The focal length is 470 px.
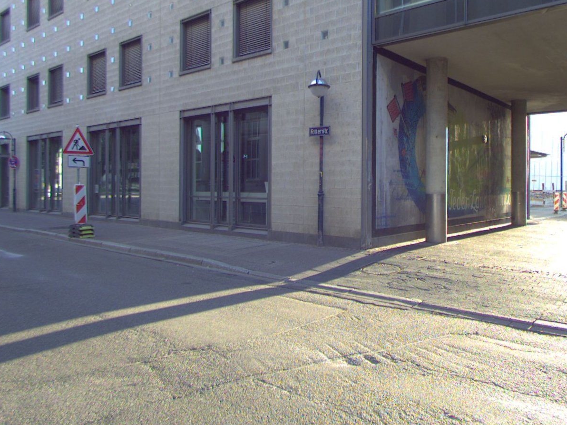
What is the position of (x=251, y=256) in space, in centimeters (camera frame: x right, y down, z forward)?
(-59, 82, 936)

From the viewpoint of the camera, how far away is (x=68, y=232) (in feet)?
46.1

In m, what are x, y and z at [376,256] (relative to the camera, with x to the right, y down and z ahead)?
(1.78, 0.80, 8.87)

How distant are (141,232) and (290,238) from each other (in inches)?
190

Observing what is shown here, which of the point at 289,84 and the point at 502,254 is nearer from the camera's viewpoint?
the point at 502,254

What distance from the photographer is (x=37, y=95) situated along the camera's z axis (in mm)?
21346

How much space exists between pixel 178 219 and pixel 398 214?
6.84 metres

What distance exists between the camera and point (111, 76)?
666 inches

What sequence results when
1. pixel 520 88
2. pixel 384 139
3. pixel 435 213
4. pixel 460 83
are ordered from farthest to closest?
pixel 520 88 > pixel 460 83 > pixel 435 213 > pixel 384 139

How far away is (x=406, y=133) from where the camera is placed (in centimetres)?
1083

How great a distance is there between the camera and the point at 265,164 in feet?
39.9

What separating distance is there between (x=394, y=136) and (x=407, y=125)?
64 cm

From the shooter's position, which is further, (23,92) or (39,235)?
(23,92)

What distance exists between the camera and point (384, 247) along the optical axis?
981cm

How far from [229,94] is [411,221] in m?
5.69

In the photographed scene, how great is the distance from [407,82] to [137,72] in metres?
9.55

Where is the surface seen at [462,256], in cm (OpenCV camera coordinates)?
(332, 80, 856)

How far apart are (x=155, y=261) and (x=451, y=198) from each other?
7.93 metres

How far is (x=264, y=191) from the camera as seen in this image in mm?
12555

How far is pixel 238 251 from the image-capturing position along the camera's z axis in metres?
9.78

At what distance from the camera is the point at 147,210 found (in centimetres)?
1554

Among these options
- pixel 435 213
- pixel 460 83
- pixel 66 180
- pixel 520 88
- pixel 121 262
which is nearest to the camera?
pixel 121 262
